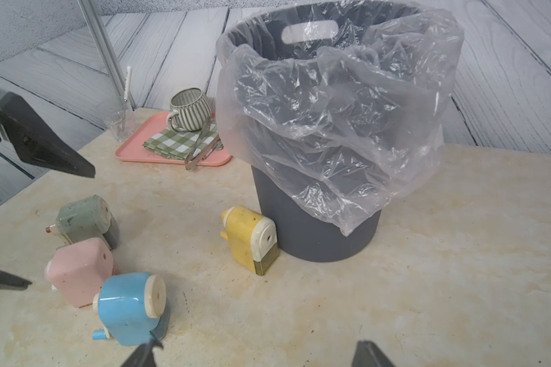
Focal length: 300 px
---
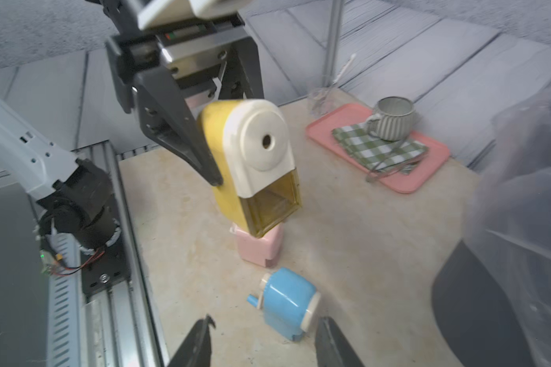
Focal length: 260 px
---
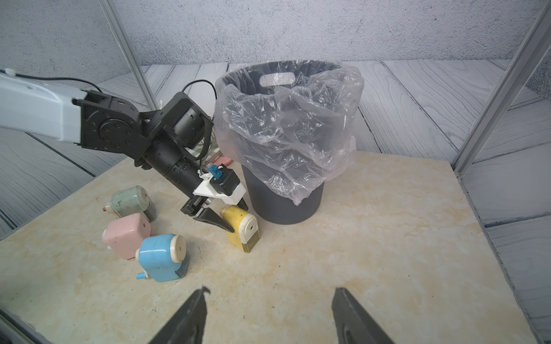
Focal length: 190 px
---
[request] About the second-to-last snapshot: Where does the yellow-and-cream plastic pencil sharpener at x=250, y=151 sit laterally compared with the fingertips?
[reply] I'd say 11 mm to the left.
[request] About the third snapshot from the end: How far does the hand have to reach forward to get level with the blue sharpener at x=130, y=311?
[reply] Looks like 180 mm.
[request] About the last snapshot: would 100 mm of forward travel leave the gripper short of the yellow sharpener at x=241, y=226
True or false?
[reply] True
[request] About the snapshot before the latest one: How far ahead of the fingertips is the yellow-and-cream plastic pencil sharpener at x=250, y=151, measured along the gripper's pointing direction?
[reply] I'd say 78 mm.
